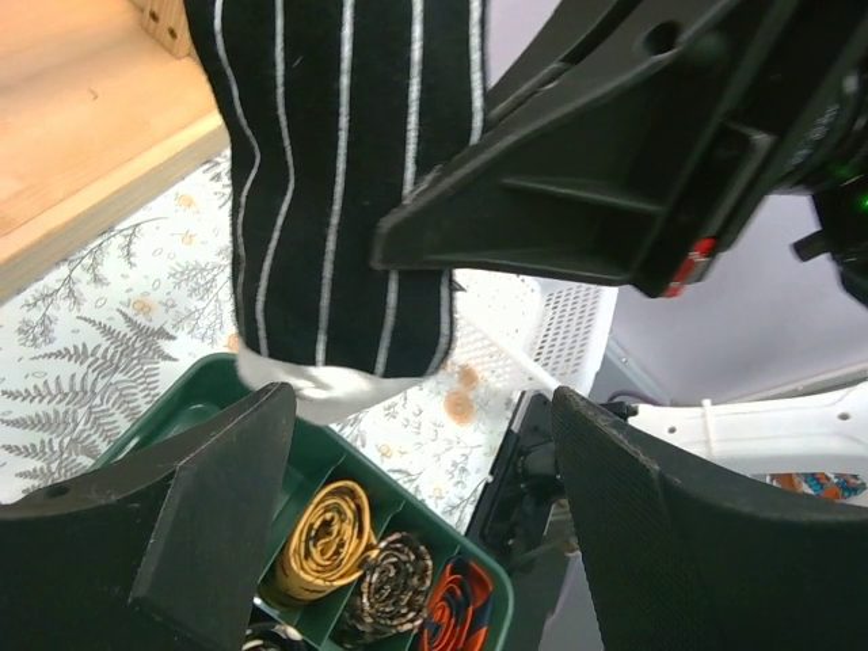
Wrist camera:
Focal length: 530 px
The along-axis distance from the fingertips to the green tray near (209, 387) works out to 0.139 m.
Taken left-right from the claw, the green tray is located 0.160 m to the left.
